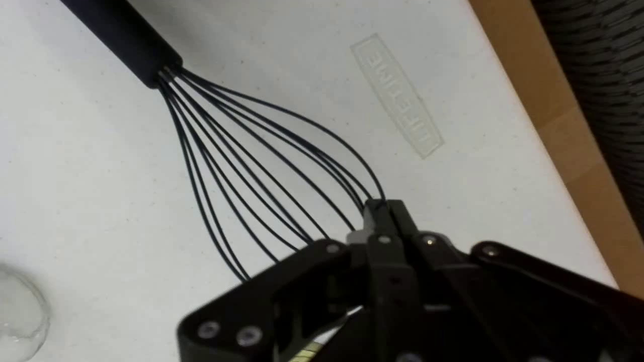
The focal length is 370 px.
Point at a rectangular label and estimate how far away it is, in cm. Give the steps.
Location: (397, 95)
Edge pixels: (363, 40), (433, 152)
Span in pixels = sqrt((433 - 363)^2 + (152 - 40)^2) = 132 px
Real span: about 7.8 cm
Distance = focal length * real span / span in pixels = 370 * 7.8 / 132 = 21.9 cm
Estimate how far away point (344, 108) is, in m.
0.22
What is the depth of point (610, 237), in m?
0.26
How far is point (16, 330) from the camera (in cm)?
27.8
